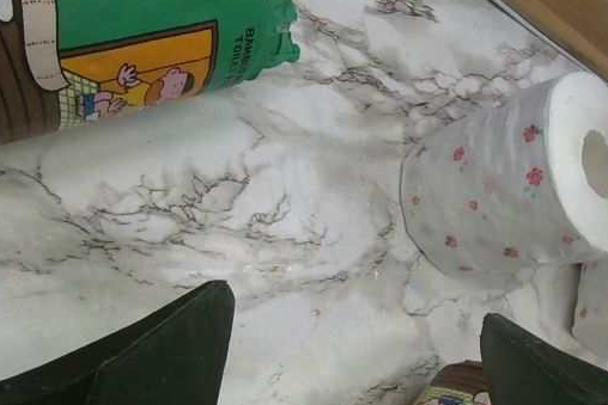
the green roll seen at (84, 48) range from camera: 0.143 m
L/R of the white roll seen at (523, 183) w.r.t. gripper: right
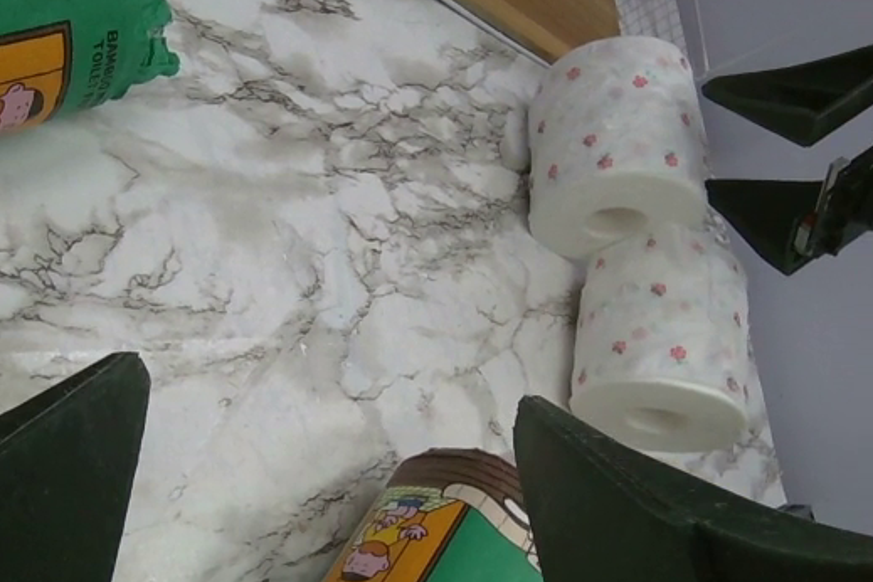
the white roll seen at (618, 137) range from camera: 0.410 m
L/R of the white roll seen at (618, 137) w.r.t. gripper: right
